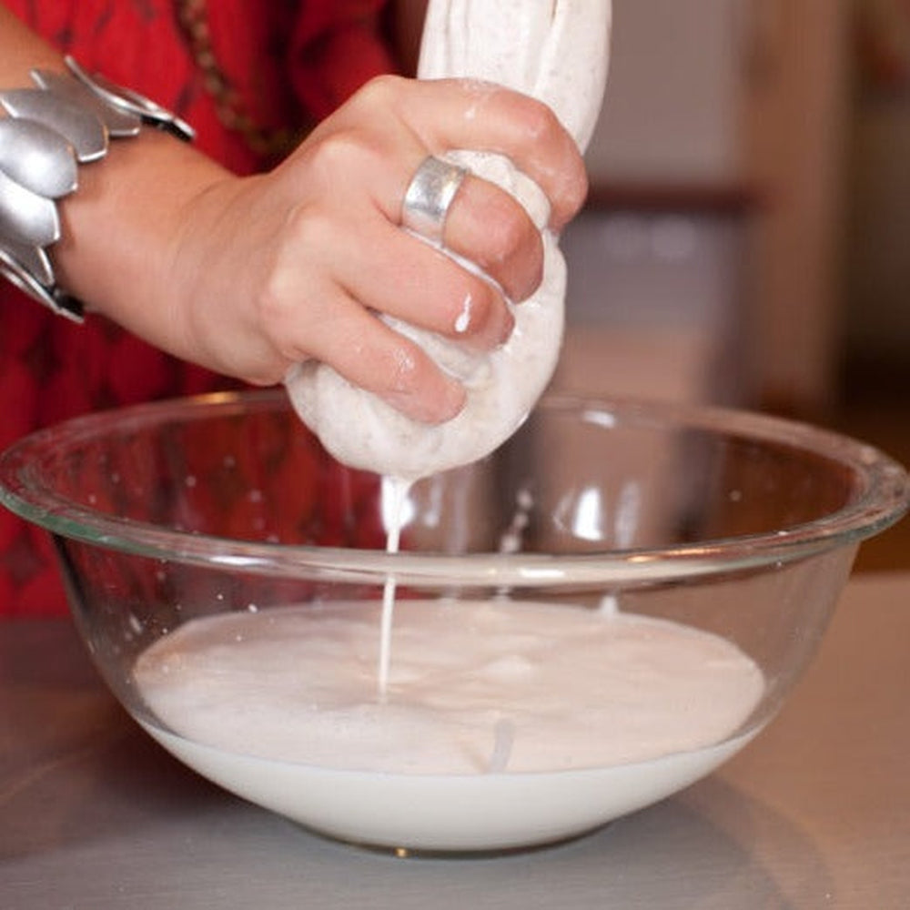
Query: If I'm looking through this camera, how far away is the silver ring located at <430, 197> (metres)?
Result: Close to 0.785 m.
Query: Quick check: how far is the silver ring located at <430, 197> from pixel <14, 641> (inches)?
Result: Just about 11.4 in.
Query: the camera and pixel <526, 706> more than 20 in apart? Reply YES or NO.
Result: YES
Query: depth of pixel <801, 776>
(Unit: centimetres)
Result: 87.3 cm.
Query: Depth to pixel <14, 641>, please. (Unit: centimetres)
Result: Roughly 99.5 cm.
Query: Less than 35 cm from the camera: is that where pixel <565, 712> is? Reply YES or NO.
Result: NO
